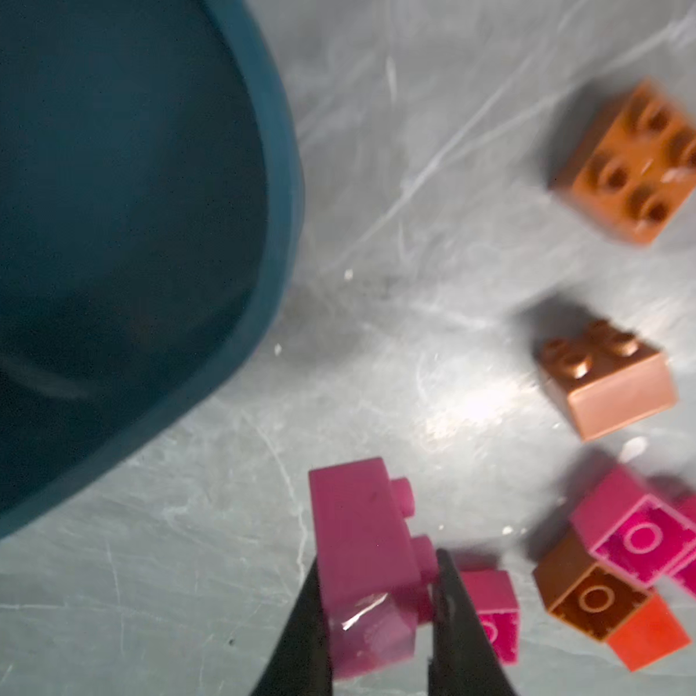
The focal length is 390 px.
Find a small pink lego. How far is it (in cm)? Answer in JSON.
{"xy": [635, 532], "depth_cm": 15.9}
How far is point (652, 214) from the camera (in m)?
0.12
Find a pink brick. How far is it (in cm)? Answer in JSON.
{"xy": [376, 566], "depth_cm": 7.6}
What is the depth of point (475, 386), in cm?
15.7
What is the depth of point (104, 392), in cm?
15.3
